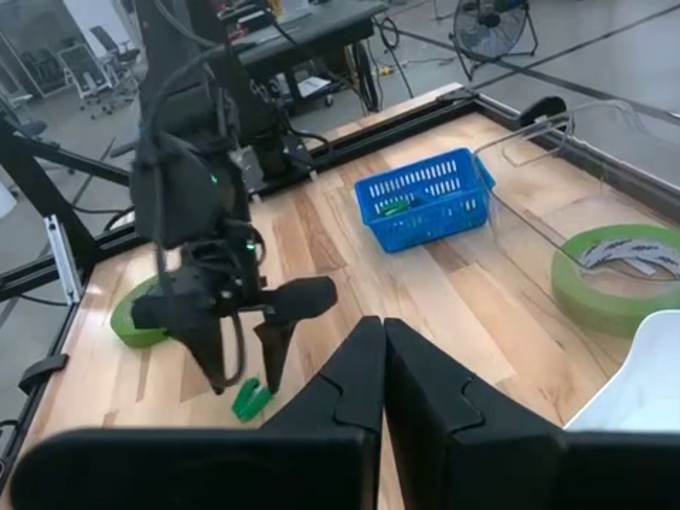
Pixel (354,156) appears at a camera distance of 0.804 m.
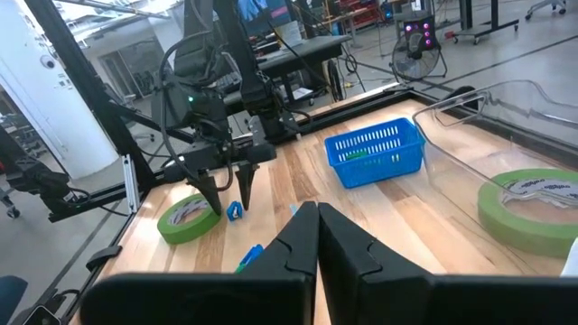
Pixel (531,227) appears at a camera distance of 0.286 m.
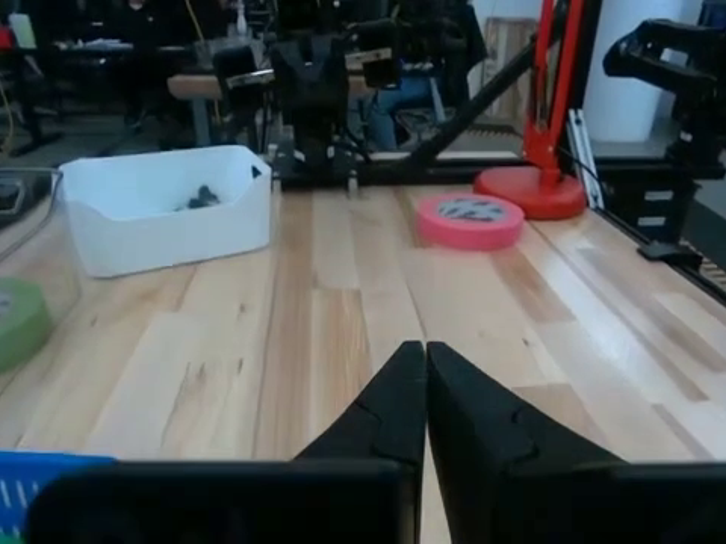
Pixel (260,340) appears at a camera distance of 0.381 m.
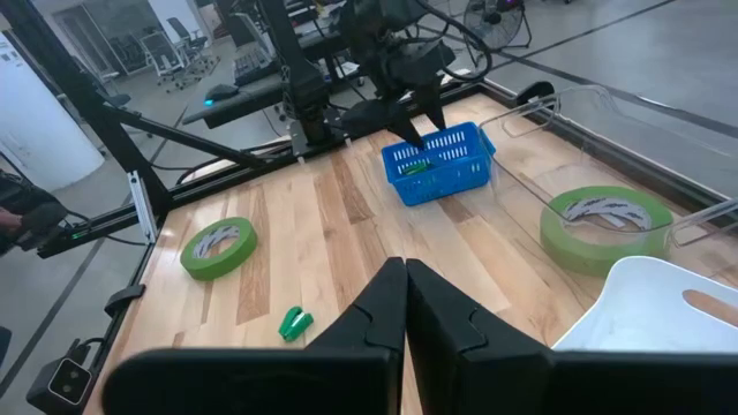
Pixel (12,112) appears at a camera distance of 3.145 m.
